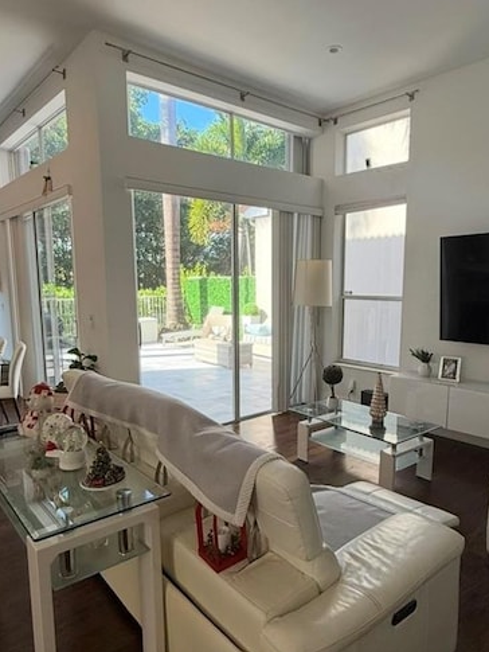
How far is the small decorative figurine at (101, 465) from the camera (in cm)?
167.5
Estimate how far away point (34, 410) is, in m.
2.08
